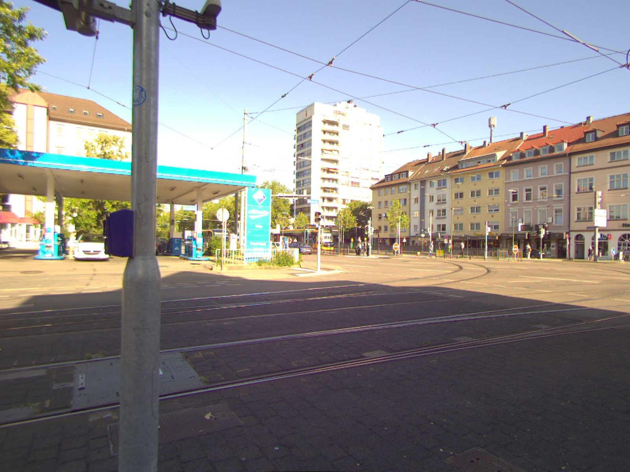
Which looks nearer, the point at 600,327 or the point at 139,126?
the point at 139,126

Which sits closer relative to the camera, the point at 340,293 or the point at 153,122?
the point at 153,122

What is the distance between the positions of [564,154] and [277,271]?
55060 mm

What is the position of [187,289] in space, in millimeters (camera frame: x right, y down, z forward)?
(-3394, 1383, 10276)

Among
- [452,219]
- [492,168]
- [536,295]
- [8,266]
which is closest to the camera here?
[536,295]

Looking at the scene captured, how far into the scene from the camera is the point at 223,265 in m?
17.9

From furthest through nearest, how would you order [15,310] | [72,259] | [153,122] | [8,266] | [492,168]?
[492,168]
[72,259]
[8,266]
[15,310]
[153,122]

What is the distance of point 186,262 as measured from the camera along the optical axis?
2058 centimetres

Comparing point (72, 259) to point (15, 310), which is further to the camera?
point (72, 259)

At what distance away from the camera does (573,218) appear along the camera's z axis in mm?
54636

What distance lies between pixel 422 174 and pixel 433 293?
2824 inches

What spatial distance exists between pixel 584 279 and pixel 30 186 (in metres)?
33.8

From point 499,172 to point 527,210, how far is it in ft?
25.8

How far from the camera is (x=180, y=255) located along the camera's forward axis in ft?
87.8

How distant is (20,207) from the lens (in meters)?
47.5

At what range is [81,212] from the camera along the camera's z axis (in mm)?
48658

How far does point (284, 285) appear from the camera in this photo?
1136cm

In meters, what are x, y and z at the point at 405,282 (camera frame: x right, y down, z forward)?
(2.96, 1.46, 12.69)

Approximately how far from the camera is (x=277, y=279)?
13.5 m

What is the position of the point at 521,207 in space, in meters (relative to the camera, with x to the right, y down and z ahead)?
(32.30, -4.27, 61.09)

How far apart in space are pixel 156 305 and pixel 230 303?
1.46m

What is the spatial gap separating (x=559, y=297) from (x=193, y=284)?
10181 millimetres

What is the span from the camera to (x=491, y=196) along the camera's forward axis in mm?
65432
